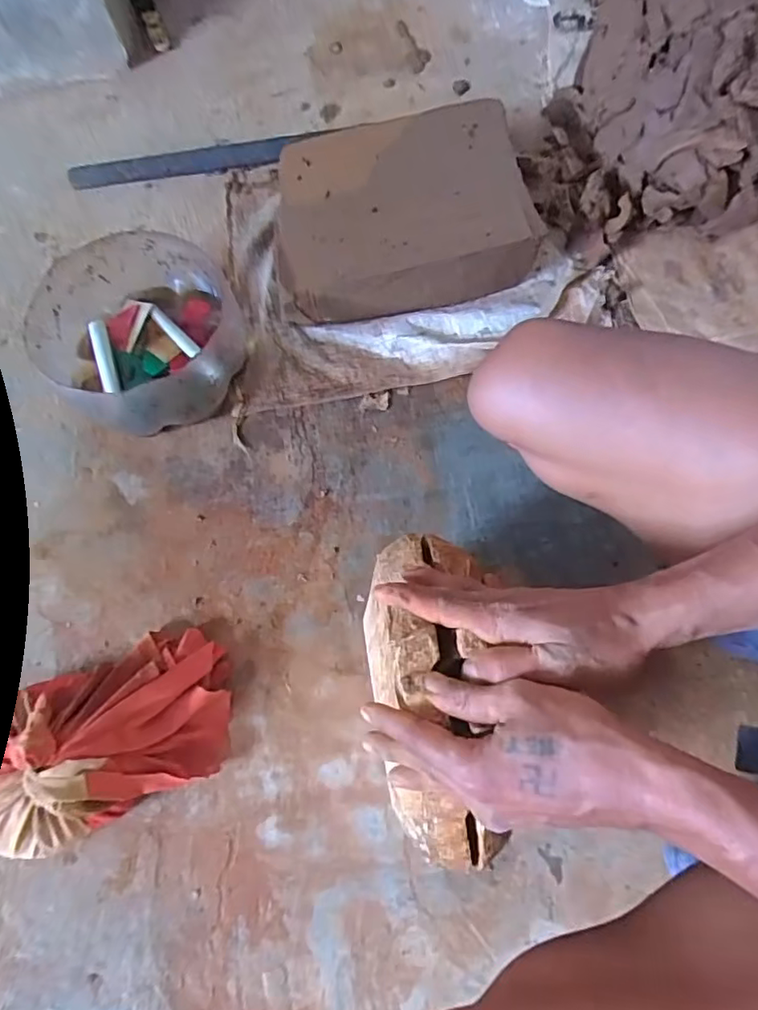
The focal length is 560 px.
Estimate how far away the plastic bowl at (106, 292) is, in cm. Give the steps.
Endpoints: (23, 333), (246, 333)
True size ≈ 29.3 cm
Size in the image = 246 − 23 = 223 px
Distance from the camera = focal length × true size / size in the image = 560 × 29.3 / 223 = 73.6 cm
